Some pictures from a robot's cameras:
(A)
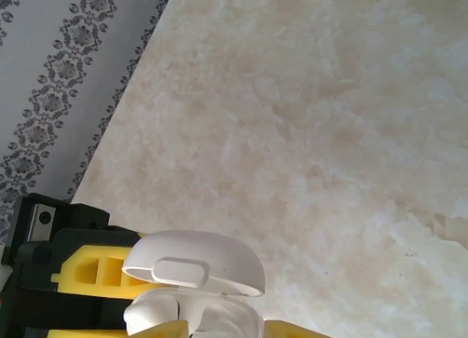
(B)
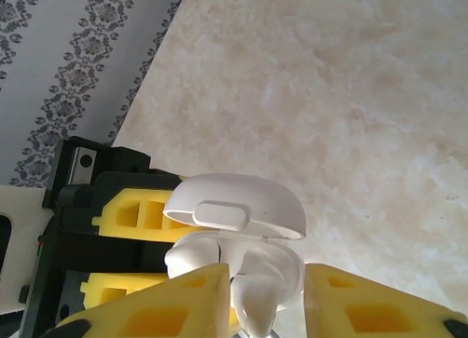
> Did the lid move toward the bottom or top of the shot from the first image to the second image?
Top
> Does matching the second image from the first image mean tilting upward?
No
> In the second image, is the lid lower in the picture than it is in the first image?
No
